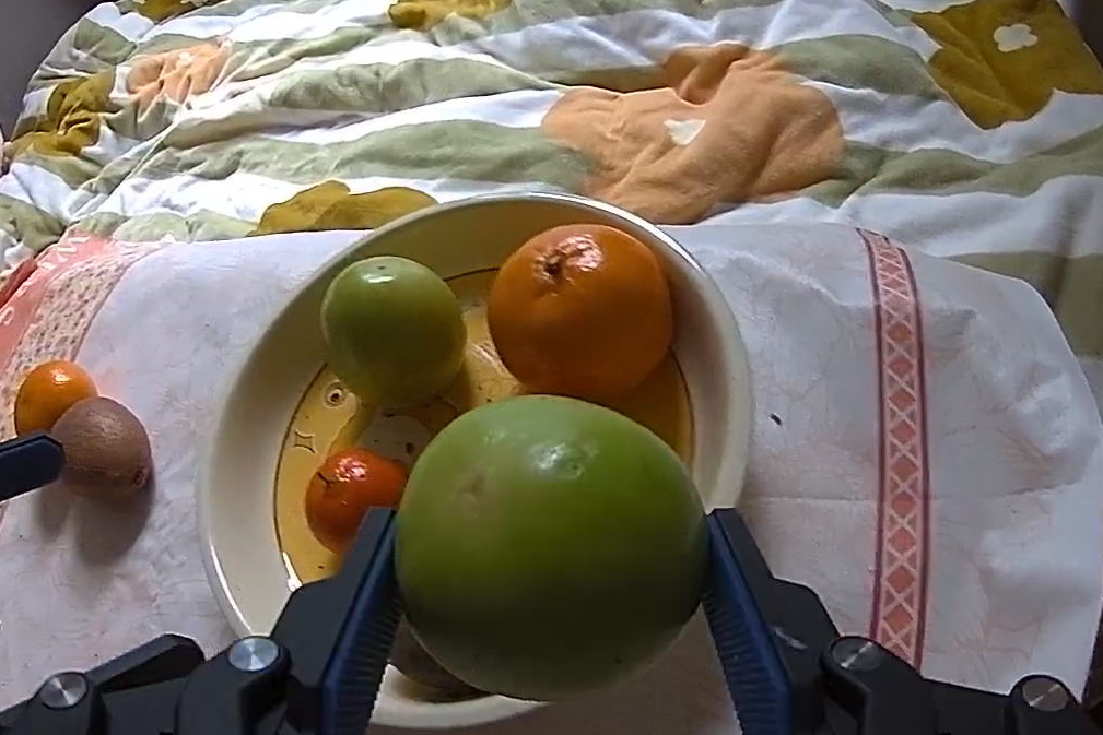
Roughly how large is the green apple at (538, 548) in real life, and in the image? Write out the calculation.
Real span: about 4.8 cm
Endpoints: (396, 548), (706, 548)
Span in pixels = 706 - 396 = 310 px
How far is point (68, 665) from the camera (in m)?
0.229
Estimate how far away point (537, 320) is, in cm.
20.1
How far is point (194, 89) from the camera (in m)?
0.917
